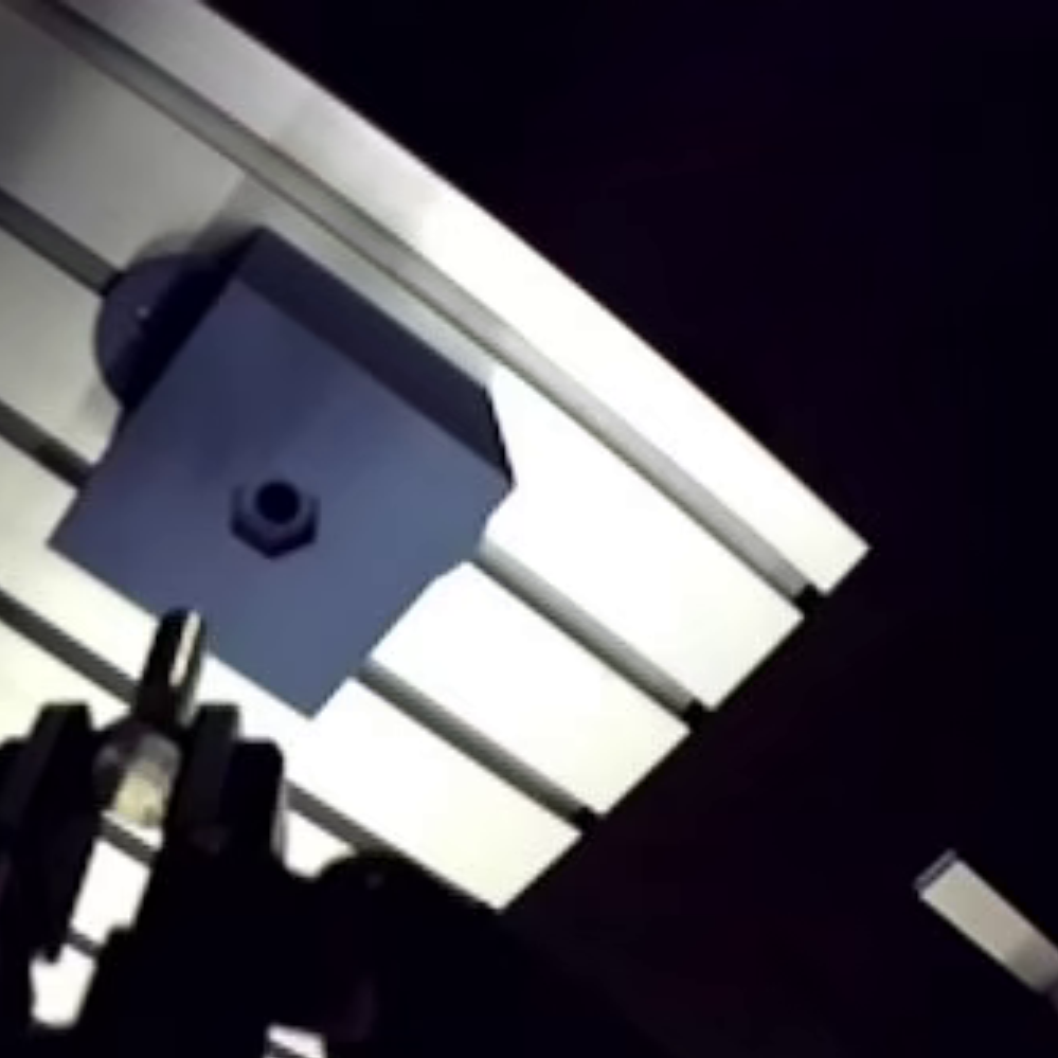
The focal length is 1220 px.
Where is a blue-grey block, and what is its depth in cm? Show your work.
Pixel: (300, 405)
Edges: (153, 383), (434, 580)
Size in the image = √((434 − 153)² + (580 − 383)²) = 343 px
True size ≈ 7.4 cm
Depth = focal length × true size ÷ size in the image = 1220 × 7.4 ÷ 343 = 26.3 cm
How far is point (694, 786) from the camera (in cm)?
152.4
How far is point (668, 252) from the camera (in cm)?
118.0
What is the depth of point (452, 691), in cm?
36.1
